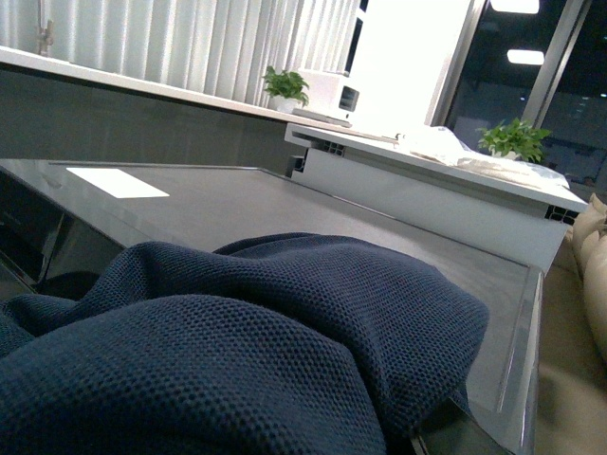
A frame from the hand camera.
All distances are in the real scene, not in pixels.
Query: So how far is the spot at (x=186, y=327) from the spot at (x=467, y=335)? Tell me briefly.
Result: approx 5.3 cm
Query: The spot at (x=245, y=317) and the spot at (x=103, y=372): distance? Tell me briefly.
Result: 2.5 cm
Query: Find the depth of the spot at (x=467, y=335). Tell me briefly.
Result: It's roughly 7.4 cm from the lens.
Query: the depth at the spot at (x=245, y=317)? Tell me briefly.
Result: That's 6.4 cm.
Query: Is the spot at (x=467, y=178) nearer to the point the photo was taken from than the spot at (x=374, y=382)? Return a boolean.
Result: false
